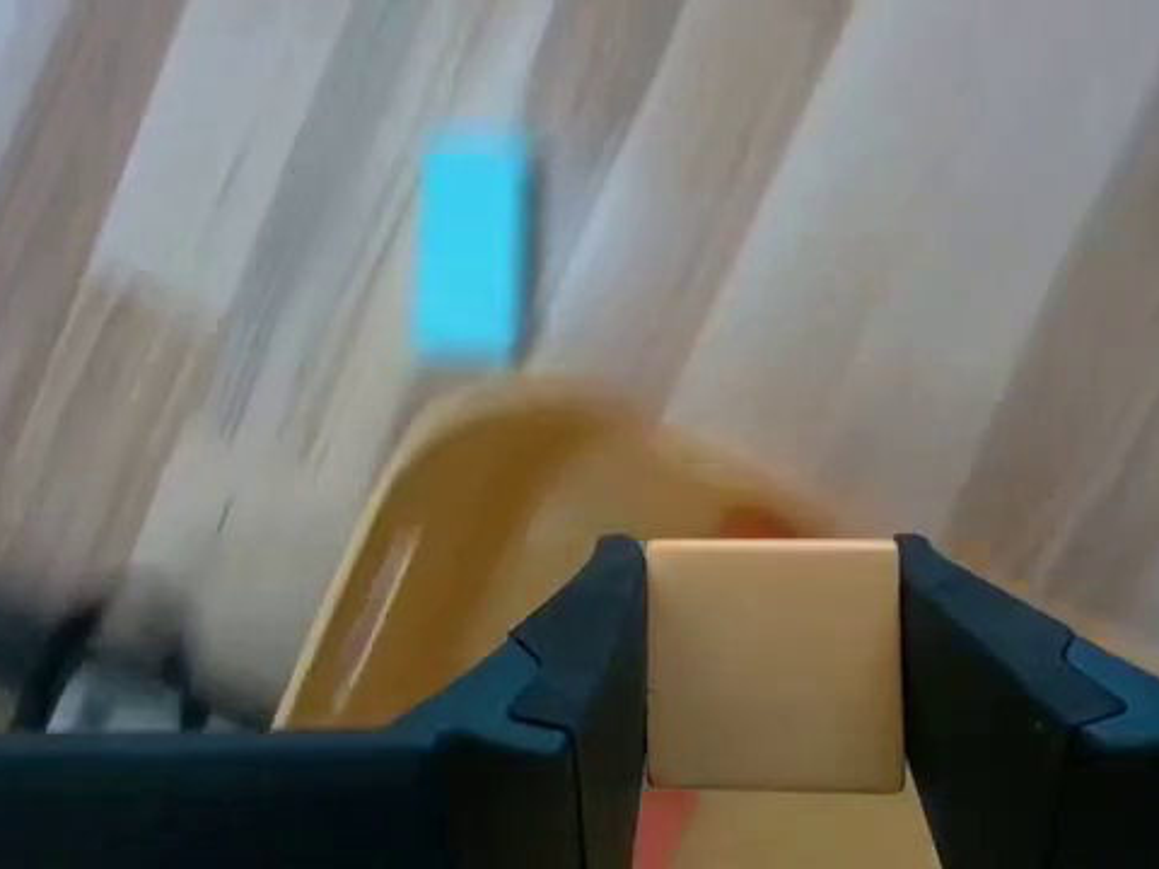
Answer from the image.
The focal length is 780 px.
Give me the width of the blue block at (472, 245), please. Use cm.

3.4 cm

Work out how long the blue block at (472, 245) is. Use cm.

7.3 cm

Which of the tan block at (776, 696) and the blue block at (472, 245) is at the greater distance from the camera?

the blue block

